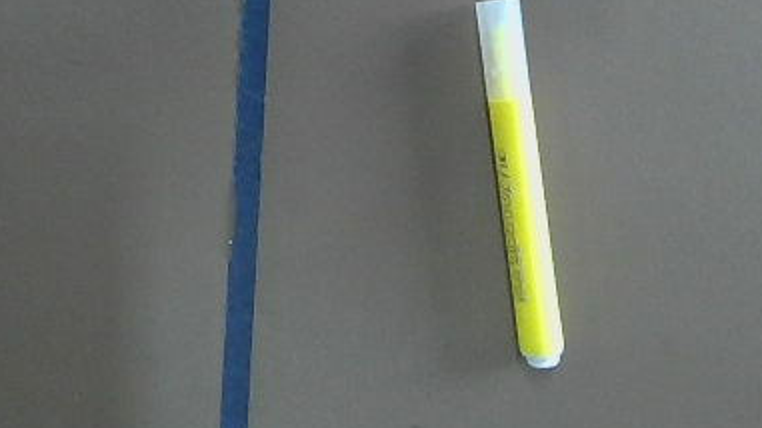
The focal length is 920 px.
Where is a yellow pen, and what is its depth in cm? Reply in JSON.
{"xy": [525, 213], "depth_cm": 33.1}
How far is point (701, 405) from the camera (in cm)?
34.6
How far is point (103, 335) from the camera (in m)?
0.332
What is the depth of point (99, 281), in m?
0.331
